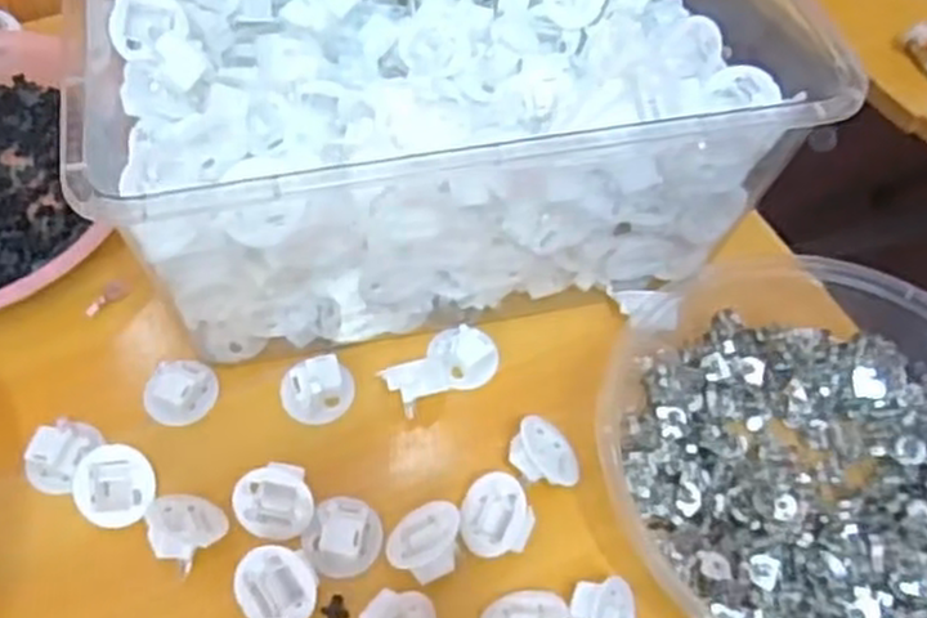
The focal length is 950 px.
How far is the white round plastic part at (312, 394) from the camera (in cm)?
42.9
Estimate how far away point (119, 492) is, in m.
0.39
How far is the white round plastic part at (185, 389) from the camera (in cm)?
42.7
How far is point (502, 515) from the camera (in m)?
0.38
